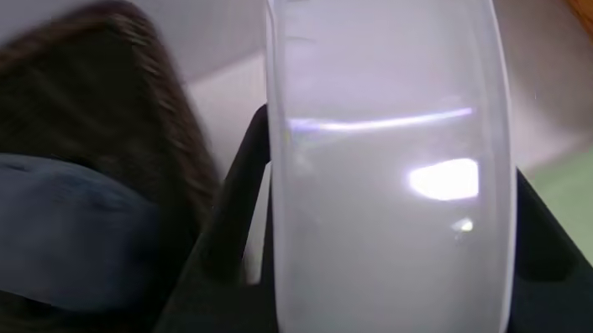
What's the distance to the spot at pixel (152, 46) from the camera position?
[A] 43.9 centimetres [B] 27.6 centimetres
B
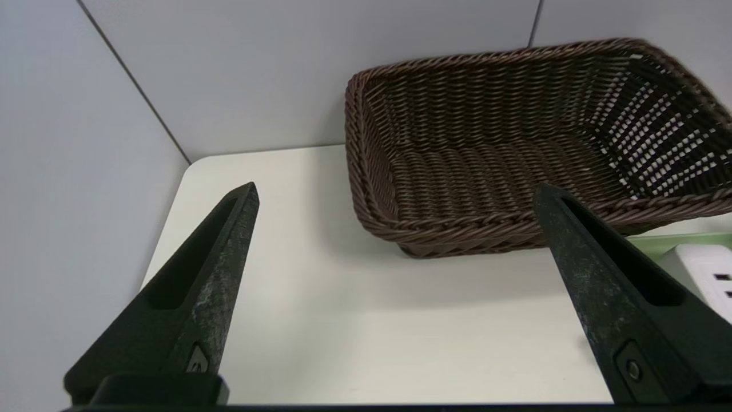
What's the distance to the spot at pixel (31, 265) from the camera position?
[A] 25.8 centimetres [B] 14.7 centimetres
A
